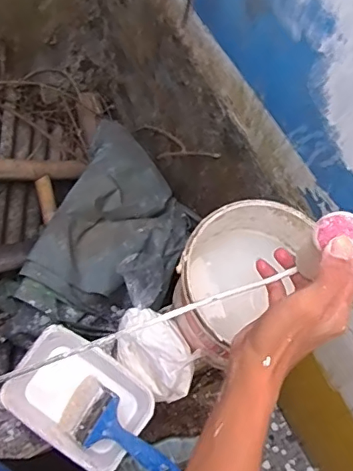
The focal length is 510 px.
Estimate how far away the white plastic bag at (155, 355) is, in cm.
67.7
